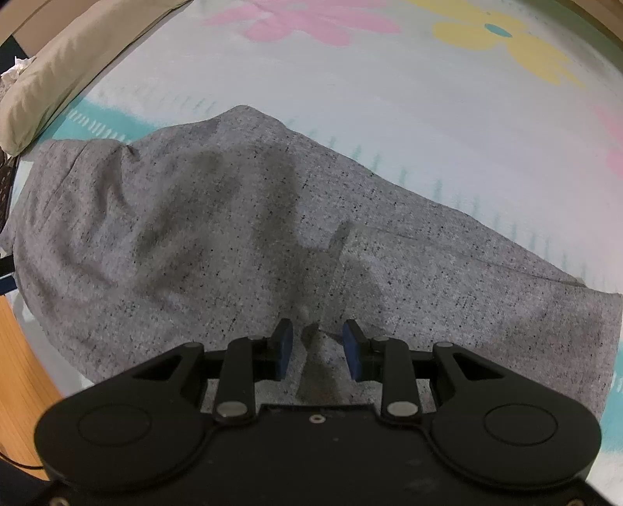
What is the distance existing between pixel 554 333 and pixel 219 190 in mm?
269

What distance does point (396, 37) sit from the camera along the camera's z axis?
0.946 ft

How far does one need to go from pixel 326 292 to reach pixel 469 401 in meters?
0.119

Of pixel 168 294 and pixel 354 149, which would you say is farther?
pixel 354 149

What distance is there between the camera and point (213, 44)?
30.2 centimetres

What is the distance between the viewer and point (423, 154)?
0.230m

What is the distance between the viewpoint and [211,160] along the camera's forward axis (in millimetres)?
200

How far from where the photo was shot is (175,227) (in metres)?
0.186

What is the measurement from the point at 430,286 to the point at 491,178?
0.133m

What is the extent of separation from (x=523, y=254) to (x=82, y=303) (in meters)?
0.338

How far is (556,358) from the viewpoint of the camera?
15.3 cm

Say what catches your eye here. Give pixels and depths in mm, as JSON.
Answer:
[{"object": "grey speckled pants", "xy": [248, 233], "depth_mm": 184}, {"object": "pale patterned bed sheet", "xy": [389, 97], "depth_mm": 253}]

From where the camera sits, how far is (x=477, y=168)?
224mm

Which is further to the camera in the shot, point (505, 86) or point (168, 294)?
point (505, 86)

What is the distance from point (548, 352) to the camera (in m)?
0.155

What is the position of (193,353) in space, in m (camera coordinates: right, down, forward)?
(-0.038, 0.029, 0.080)

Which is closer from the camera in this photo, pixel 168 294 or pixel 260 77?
pixel 168 294

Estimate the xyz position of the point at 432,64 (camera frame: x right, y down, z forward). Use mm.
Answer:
(136, -231, 270)
